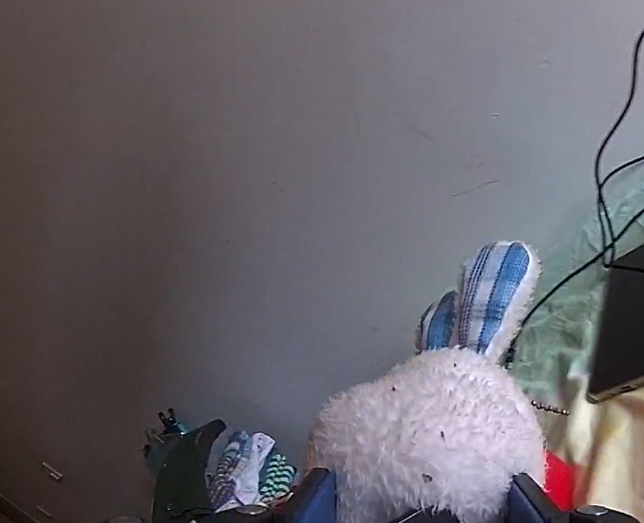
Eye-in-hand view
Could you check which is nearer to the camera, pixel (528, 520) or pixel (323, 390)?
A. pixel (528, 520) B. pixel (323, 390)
A. pixel (528, 520)
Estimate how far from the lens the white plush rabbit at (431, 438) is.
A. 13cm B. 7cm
A. 13cm
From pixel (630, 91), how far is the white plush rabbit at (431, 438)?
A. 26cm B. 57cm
B. 57cm
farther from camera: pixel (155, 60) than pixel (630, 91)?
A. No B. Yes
B. Yes
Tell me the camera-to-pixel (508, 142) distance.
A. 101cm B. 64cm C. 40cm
B. 64cm
